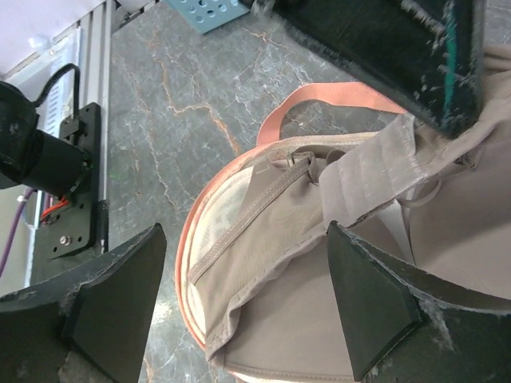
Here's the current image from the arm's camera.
For the next grasp on the bag at (468, 203), shift left or shift right?
1. right 2. left
1
What advance is still needed to bring the fingertips level with the bag at (468, 203)?
1. 18.6 cm 2. 12.2 cm 3. 8.0 cm 4. 5.2 cm
4
